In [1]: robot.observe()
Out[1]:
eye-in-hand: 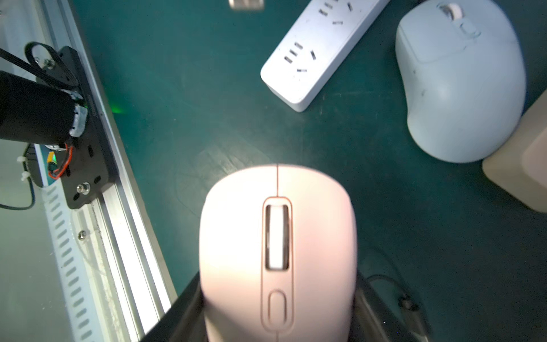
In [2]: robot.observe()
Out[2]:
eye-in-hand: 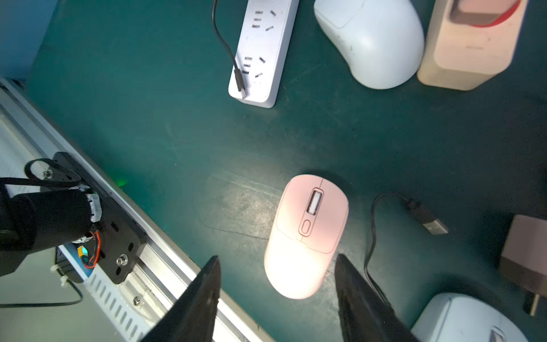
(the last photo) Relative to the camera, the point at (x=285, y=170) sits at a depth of 0.20m.
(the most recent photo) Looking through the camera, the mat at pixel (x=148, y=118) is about 0.25m away.
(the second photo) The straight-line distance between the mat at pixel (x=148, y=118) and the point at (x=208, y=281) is 0.24m.
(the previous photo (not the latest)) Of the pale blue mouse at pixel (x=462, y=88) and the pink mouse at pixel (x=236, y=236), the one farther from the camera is the pale blue mouse.
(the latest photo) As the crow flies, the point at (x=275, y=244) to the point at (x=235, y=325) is 0.11m.
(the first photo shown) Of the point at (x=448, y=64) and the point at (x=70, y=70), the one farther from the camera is the point at (x=70, y=70).
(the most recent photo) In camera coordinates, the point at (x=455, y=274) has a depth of 0.16m.
